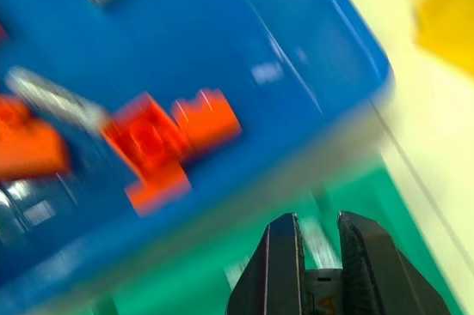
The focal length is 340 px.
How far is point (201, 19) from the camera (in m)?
0.220
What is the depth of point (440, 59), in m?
0.257
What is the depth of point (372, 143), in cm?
23.3
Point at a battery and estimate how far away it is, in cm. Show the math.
Pixel: (50, 98)
Edge pixels: (50, 113), (63, 87)
Apparent span = √((63 - 50)² + (113 - 87)²) = 29 px
True span ≈ 1.7 cm
Distance from the camera = focal length × true span / apparent span = 340 × 1.7 / 29 = 19.9 cm
